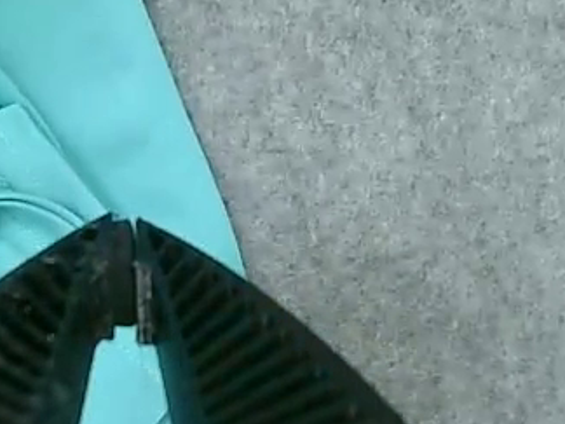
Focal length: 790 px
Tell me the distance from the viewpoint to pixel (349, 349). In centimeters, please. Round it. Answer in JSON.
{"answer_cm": 27}

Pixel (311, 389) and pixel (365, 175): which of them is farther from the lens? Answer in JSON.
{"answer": "pixel (365, 175)"}

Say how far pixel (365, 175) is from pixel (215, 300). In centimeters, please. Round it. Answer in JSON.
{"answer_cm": 16}

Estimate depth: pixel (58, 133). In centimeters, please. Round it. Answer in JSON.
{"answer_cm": 23}

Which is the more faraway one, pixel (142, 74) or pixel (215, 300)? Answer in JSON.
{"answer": "pixel (142, 74)"}

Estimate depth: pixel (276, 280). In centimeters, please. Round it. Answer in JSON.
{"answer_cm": 26}

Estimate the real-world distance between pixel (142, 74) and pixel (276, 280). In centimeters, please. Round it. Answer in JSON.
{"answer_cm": 8}

